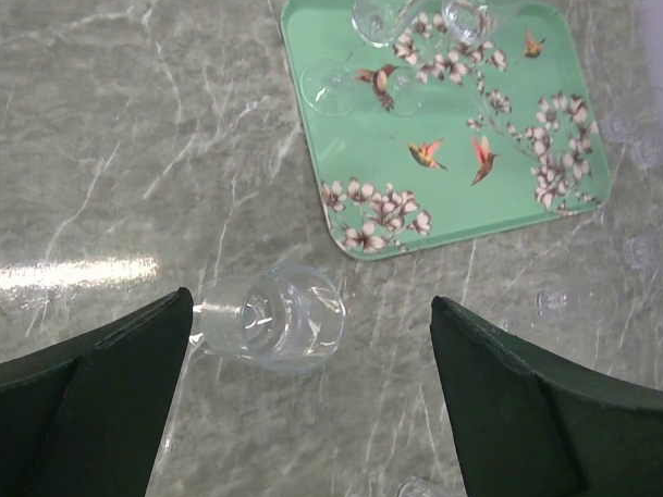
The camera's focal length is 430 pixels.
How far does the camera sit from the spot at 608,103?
0.663 m.
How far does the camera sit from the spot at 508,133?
0.569 m.
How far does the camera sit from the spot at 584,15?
0.673 m.
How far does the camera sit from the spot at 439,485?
0.463 m.
